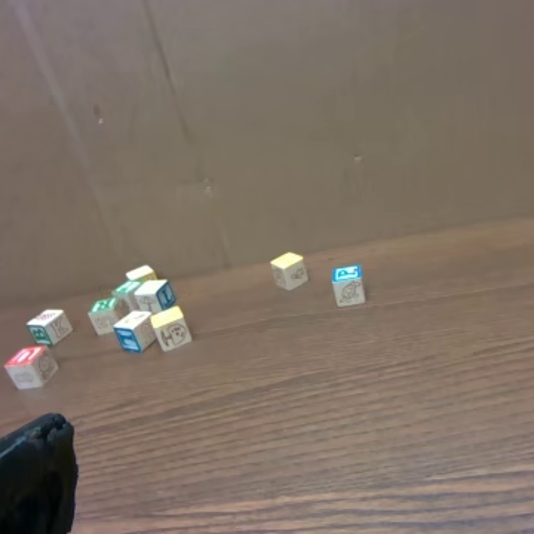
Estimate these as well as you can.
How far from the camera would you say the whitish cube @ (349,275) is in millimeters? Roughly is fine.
492
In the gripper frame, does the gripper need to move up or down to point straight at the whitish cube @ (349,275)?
down
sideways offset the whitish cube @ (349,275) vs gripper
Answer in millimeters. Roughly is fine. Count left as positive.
-20
